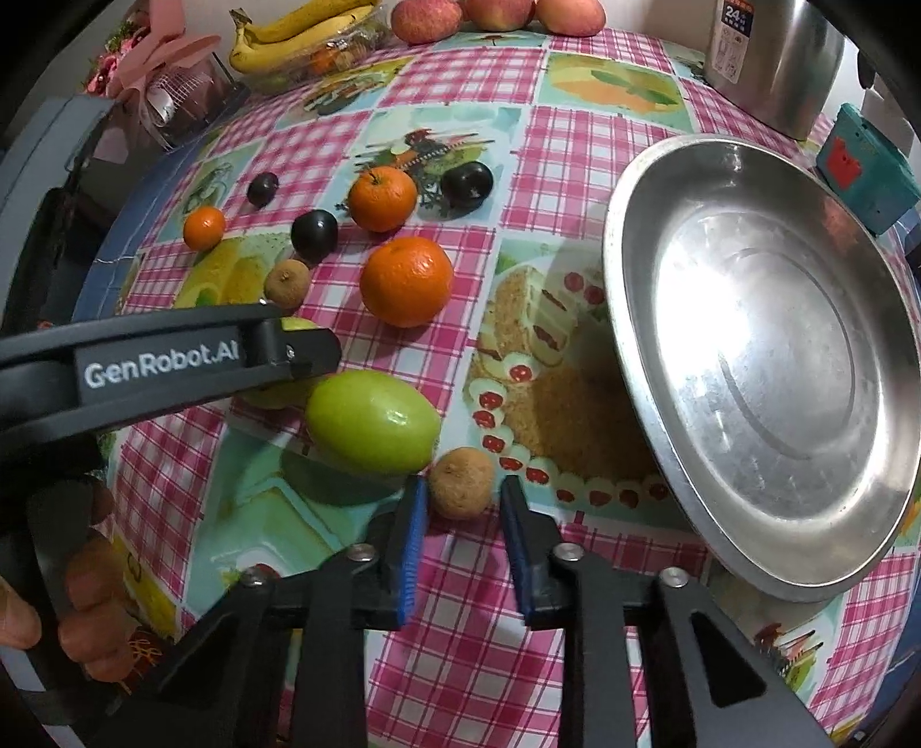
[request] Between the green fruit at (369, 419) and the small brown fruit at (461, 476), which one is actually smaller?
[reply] small brown fruit
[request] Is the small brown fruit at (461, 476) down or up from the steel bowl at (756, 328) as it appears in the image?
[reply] down
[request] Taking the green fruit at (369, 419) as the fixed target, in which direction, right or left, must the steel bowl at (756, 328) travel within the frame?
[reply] left
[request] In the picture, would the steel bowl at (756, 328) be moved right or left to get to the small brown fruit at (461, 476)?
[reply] left
